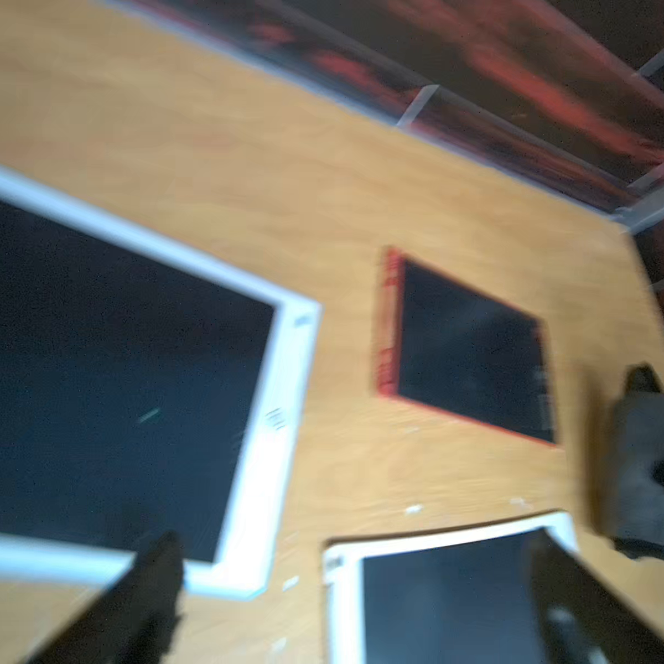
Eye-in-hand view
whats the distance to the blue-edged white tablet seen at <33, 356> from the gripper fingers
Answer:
213 millimeters.
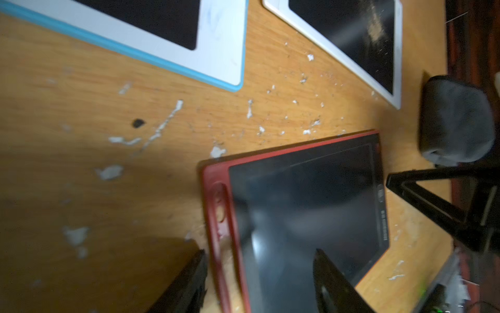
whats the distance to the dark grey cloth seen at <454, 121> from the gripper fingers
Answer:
417 millimeters.
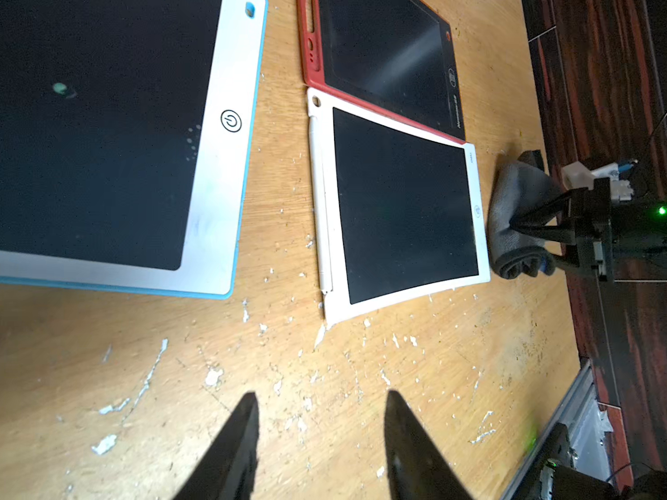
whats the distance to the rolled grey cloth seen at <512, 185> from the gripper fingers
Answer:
411 millimeters.
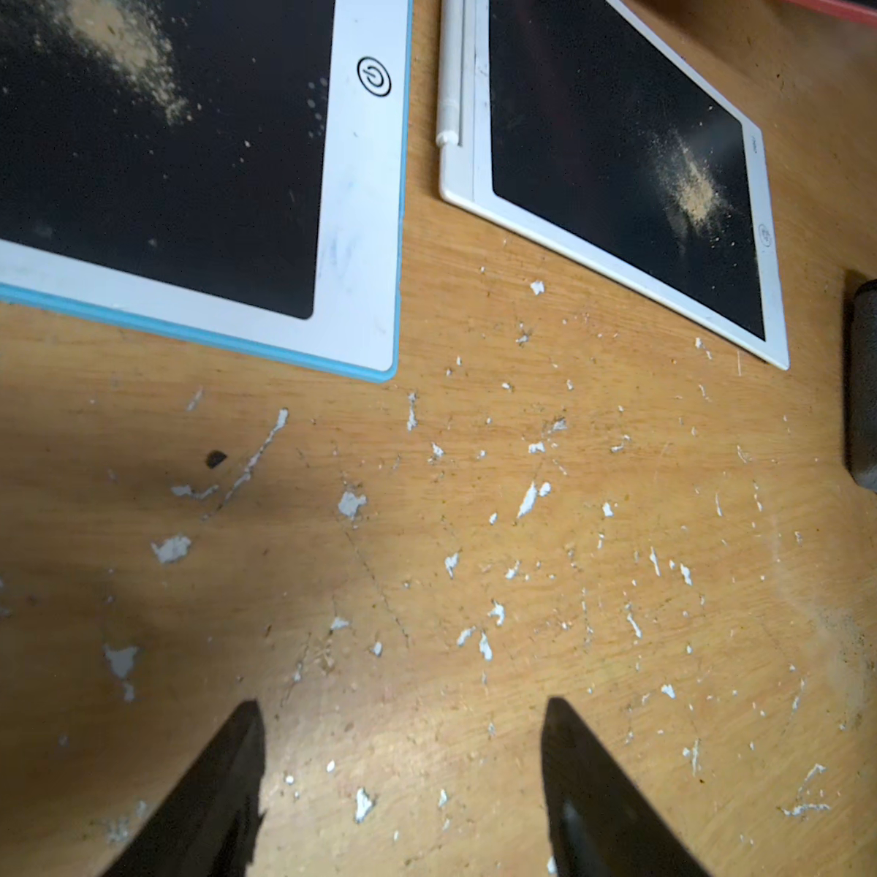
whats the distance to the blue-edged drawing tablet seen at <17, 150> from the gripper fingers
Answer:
143 millimeters.
